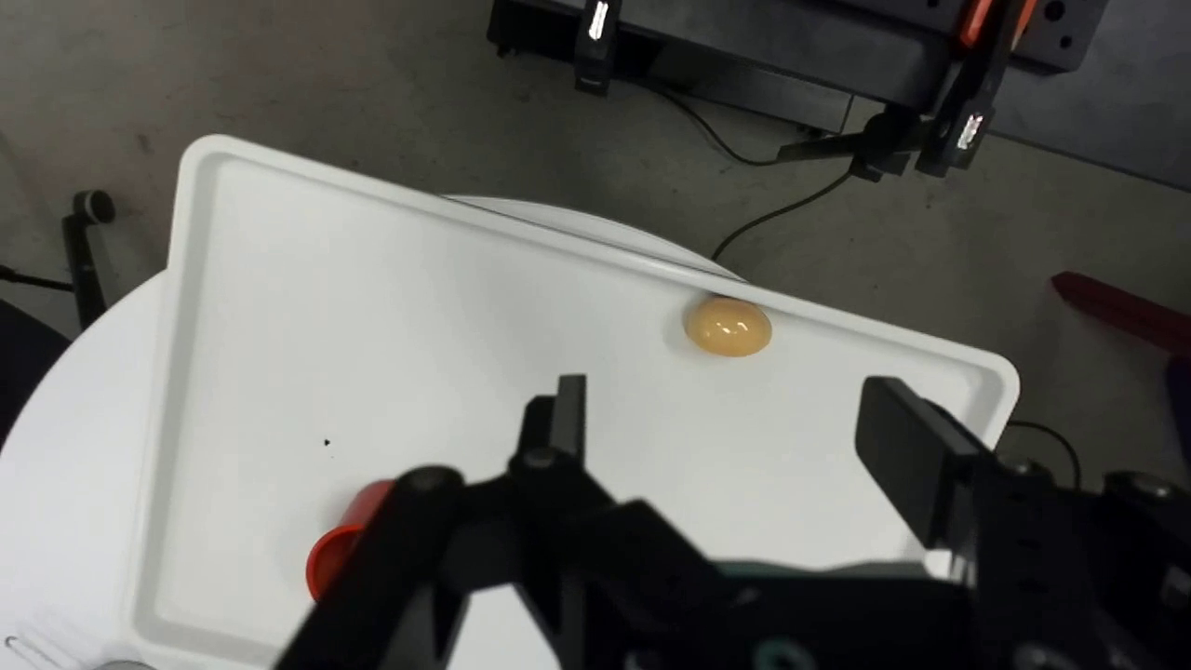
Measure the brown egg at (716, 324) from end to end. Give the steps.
True span ≈ 6.6 cm
Edges: (686, 318), (770, 335)
Span in pixels = sqrt((770 - 686)^2 + (335 - 318)^2) = 86 px
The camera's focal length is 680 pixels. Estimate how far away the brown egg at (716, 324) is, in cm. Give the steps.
Distance = focal length * true span / span in pixels = 680 * 6.6 / 86 = 52.2 cm
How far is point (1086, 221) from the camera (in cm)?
132.6
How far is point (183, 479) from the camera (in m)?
0.61
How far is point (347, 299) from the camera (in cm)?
55.8
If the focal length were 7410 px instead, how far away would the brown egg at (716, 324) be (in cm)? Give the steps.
Distance = focal length * true span / span in pixels = 7410 * 6.6 / 86 = 568.7 cm
